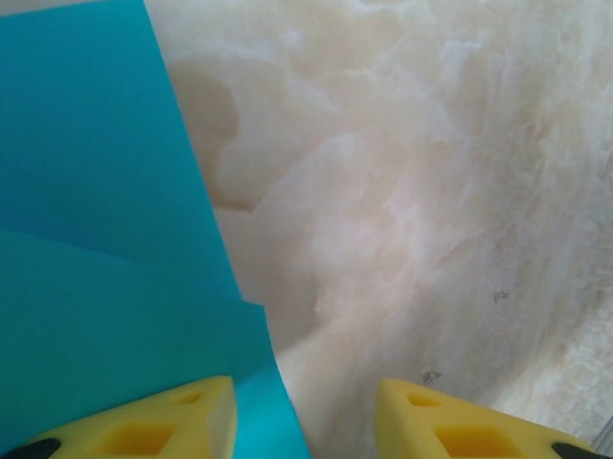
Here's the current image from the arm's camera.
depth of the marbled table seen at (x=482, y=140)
About 14.7 cm.

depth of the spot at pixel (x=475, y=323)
About 17.2 cm.

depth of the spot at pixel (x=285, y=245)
About 9.7 cm.

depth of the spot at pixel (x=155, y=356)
About 7.6 cm.

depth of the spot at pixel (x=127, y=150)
About 6.9 cm.

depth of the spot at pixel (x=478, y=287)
About 16.7 cm.

